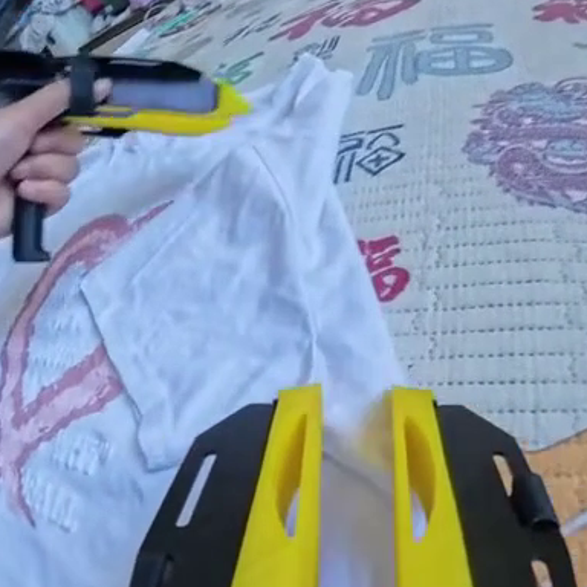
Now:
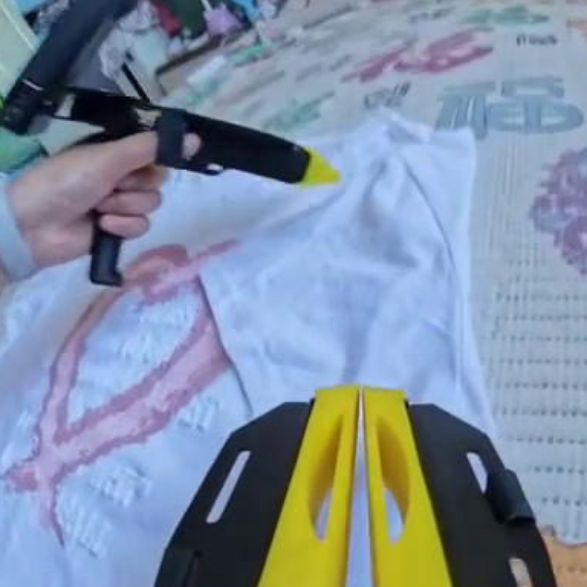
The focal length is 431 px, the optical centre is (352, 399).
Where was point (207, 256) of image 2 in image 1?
[145, 220]
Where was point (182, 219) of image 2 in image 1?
[117, 190]
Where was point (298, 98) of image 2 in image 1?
[227, 61]
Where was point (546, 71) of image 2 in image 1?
[474, 17]
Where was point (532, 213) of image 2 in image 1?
[466, 148]
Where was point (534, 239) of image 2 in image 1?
[469, 171]
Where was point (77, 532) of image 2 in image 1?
[46, 510]
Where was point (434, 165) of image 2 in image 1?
[366, 113]
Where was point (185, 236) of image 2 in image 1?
[122, 205]
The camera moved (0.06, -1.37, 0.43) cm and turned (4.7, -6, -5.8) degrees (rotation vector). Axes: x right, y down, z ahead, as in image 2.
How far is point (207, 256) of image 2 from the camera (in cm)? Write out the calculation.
Match in image 1: (145, 220)
Lens distortion: too large to triangulate
Depth ≈ 32.4 cm
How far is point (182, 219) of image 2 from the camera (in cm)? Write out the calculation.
Match in image 1: (117, 190)
Lens distortion: too large to triangulate
Depth ≈ 38.2 cm
